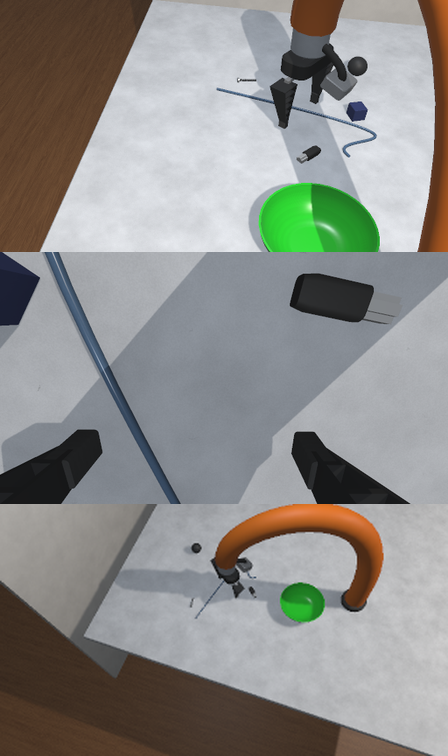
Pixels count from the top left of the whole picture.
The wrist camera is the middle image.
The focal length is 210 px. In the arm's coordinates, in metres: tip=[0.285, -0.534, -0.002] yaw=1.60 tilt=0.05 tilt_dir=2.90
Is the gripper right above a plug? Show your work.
Plug: at (343, 300)
Going straight down, the gripper lands at: (200, 423)
Error right in the picture ≈ 0.063 m
Error up in the picture ≈ 0.065 m
Picture right, in the arm's axes = (cos(yaw), sin(yaw)) = (cos(1.60), sin(1.60)) = (-0.029, 1.000)
Picture up, in the arm's axes = (-sin(yaw), cos(yaw)) = (-1.000, -0.029)
Move = error right * picture right + error up * picture up = 0.063 * (-0.029, 1.000) + 0.065 * (-1.000, -0.029) = (-0.067, 0.061) m
Target = tip + move = (0.285, -0.534) + (-0.067, 0.061) = (0.218, -0.473) m
Length of the move = sqrt((-0.067)^2 + 0.061^2) = 0.091 m
Lined up (within 0.02 m)? 0.091 >= 0.02, so no
